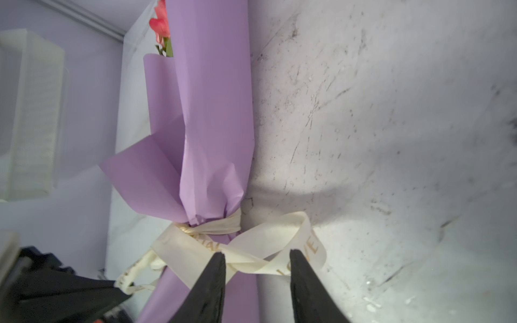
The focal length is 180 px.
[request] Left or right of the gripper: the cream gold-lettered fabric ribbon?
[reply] left
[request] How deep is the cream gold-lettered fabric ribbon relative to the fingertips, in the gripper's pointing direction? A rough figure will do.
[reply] 4 centimetres
